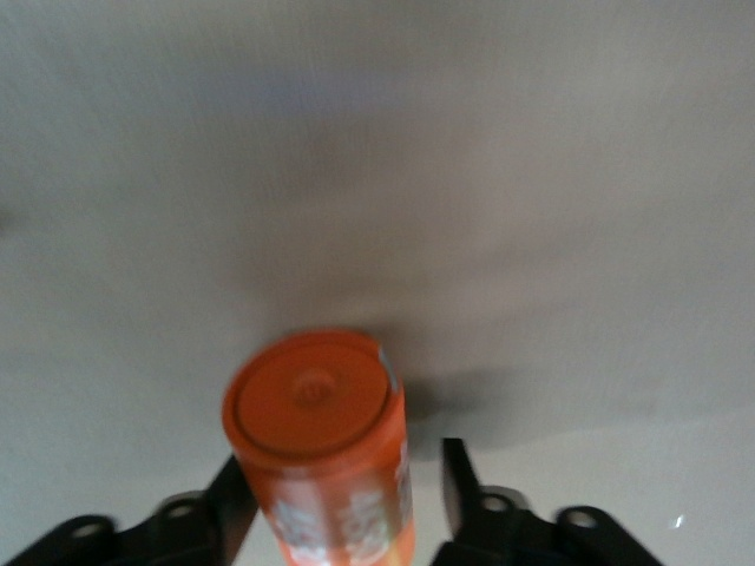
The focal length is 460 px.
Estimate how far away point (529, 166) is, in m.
0.103
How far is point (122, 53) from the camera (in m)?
0.090
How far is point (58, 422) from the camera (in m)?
0.158
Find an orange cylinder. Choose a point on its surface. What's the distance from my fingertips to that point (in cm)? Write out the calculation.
Where the fingertips would meet: at (352, 460), depth ≈ 16.4 cm
Orange cylinder: at (313, 409), depth ≈ 10.8 cm
Forward = object depth - fingertip depth = 10.8 - 16.4 = -5.6 cm
Right of the fingertips ≈ -0.6 cm
Down from the fingertips ≈ -3.4 cm
Distance = sqrt(forward^2 + right^2 + down^2) = sqrt((-5.6)^2 + (-0.6)^2 + (-3.4)^2) = 6.6 cm
